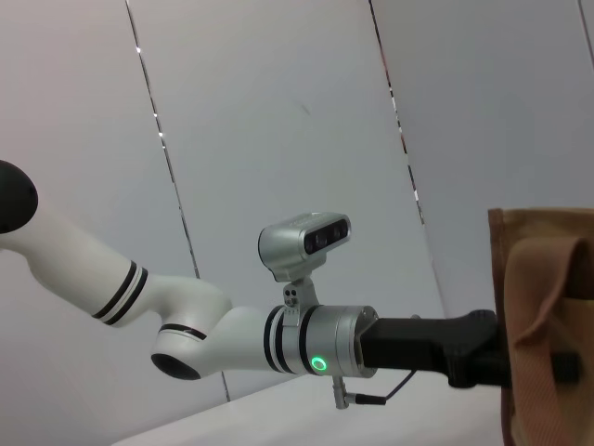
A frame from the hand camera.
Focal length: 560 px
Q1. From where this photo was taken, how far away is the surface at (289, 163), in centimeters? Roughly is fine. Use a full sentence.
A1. The z-distance from the camera to the surface at (289, 163) is 89 cm.

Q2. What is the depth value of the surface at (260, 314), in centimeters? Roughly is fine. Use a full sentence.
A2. The z-distance from the camera to the surface at (260, 314) is 51 cm.

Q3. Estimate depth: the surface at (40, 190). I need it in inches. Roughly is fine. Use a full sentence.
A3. Along the camera's viewing axis, the surface at (40, 190) is 31 in out.

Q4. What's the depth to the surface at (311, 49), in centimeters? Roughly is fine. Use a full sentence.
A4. Relative to the camera, the surface at (311, 49) sits at a depth of 91 cm.

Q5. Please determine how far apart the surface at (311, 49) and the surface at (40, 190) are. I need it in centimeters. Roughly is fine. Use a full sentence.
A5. The distance from the surface at (311, 49) to the surface at (40, 190) is 46 cm.

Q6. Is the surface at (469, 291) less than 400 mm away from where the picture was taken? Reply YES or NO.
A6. NO

